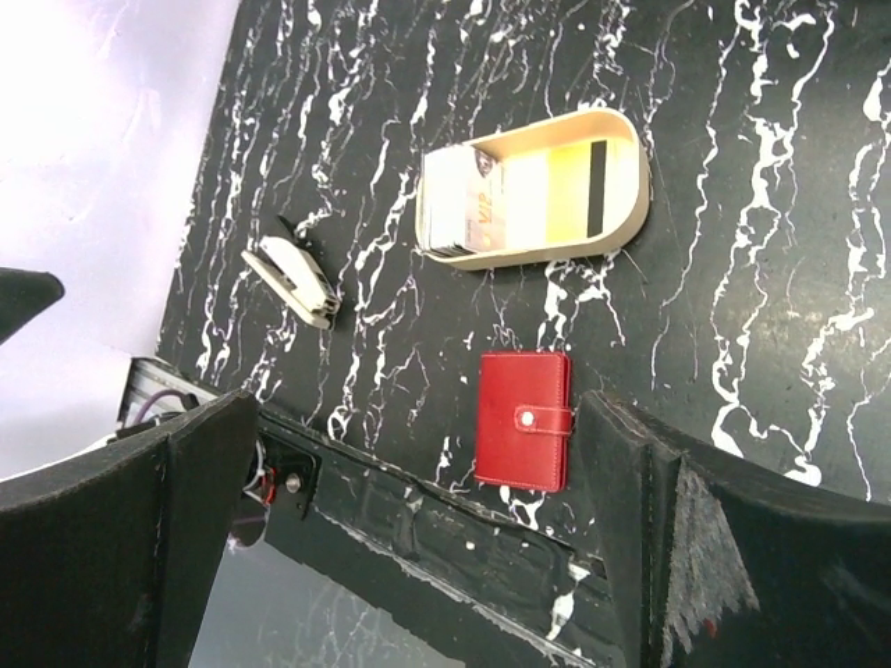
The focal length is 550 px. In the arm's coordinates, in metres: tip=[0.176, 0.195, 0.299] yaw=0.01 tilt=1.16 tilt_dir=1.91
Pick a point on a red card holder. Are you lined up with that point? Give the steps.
Red card holder: at (524, 420)
Going straight down, the gripper lands at: (668, 419)
Gap right in the picture ~ -0.099 m
Gap up in the picture ~ 0.000 m
Picture right, in the arm's axes = (cos(yaw), sin(yaw)) = (cos(0.01), sin(0.01)) = (1.000, 0.010)
Picture up, in the arm's axes = (-sin(yaw), cos(yaw)) = (-0.010, 1.000)
Move = gap right * picture right + gap up * picture up = -0.099 * (1.000, 0.010) + 0.000 * (-0.010, 1.000) = (-0.099, -0.001) m
Goal = tip + move = (0.176, 0.195) + (-0.099, -0.001) = (0.077, 0.194) m
Length of the move = sqrt((-0.099)**2 + (-0.001)**2) = 0.099 m
Lined up (within 0.02 m)? 0.099 >= 0.02, so no
